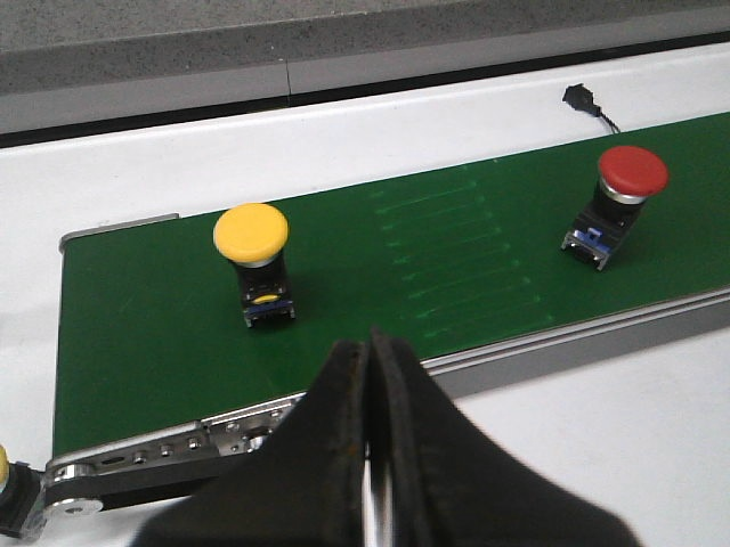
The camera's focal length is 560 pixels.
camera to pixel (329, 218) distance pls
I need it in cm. Roughly 39.0cm
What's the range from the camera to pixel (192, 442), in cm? Roughly 30.3cm
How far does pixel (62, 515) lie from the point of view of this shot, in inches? Roughly 11.1in
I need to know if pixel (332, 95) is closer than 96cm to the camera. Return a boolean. True
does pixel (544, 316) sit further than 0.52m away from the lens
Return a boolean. False
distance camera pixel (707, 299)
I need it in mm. Roughly 366mm
